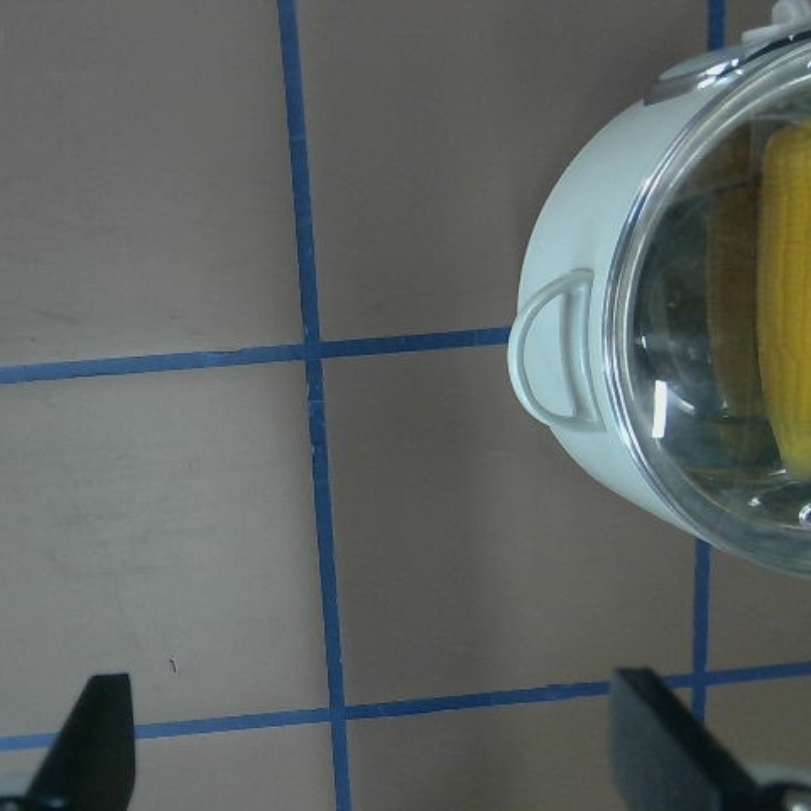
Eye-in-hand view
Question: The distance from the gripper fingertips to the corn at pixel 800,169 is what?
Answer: ~350 mm

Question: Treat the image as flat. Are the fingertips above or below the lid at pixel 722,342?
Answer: below

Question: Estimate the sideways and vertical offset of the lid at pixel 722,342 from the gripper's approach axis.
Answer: 213 mm to the right; 65 mm up

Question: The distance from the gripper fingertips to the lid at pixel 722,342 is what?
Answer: ~348 mm

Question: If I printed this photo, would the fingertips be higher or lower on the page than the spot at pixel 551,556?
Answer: lower

